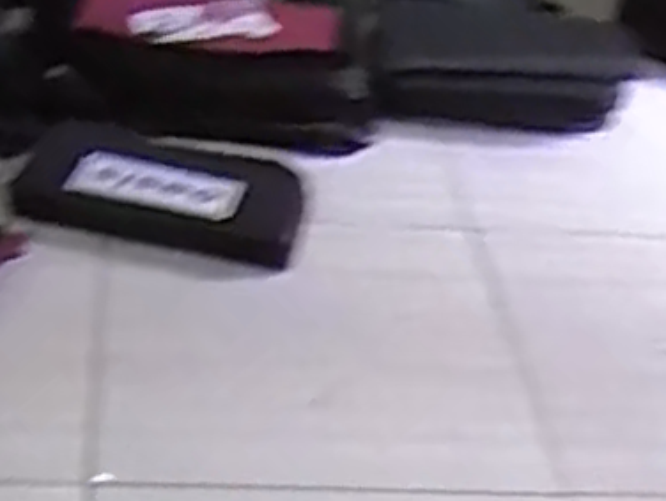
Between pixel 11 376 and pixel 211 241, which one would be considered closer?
pixel 11 376

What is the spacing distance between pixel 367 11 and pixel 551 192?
0.30 m

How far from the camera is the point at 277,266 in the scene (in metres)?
1.22

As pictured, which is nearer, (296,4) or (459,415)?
(459,415)

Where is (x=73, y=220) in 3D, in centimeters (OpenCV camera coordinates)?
(-26.7, -3.1, 122.6)

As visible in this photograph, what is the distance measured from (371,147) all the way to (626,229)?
30.3cm

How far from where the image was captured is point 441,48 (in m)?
1.82

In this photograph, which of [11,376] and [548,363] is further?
[548,363]

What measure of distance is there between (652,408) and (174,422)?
1.496 ft

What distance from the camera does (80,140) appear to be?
128.1cm

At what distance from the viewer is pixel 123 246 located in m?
1.20

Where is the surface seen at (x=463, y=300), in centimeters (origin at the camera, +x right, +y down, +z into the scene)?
(13.1, 5.0, 121.6)

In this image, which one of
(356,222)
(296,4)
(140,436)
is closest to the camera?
(140,436)

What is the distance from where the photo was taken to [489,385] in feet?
3.67

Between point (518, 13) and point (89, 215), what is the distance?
874 mm

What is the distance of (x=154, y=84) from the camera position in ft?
4.69

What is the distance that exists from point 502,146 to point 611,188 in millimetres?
142

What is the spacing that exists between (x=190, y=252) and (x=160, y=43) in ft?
1.11

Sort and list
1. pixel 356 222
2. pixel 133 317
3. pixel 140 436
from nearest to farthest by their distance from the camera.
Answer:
pixel 140 436
pixel 133 317
pixel 356 222

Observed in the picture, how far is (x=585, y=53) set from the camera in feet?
6.20

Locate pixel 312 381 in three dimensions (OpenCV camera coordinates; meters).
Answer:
(-0.018, 0.118, 1.077)

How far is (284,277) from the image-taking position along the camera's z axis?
119.9 cm

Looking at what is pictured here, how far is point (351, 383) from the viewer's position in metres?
1.08
